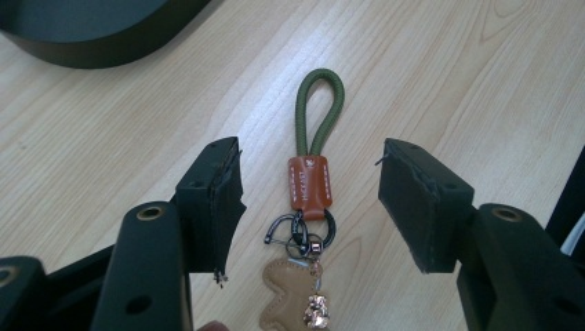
With respect to the image's vertical axis, is the keychain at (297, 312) displaced down or up from the brown leather tag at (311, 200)?
Down.

Is the brown leather tag too wide for the fingers, given they open to 0.43 inches?
Yes.

